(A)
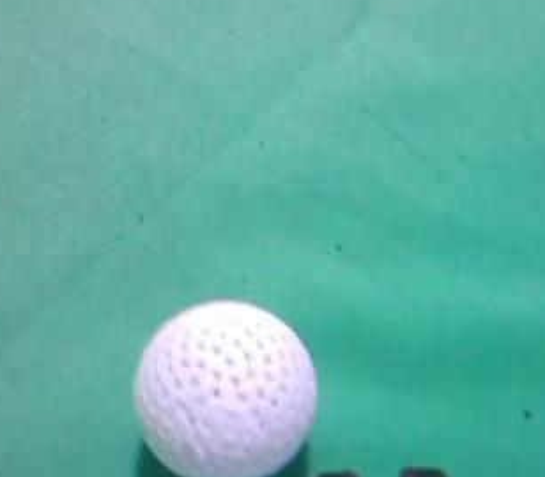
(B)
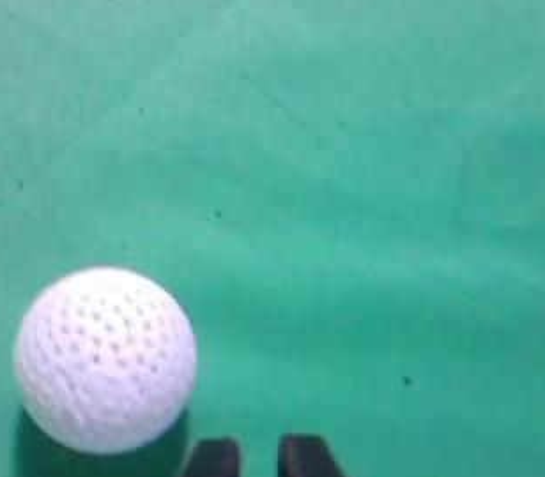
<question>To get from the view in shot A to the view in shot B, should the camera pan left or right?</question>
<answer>Right.</answer>
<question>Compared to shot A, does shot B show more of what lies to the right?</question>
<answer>Yes.</answer>
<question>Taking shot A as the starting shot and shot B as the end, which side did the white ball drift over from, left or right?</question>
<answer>Right.</answer>
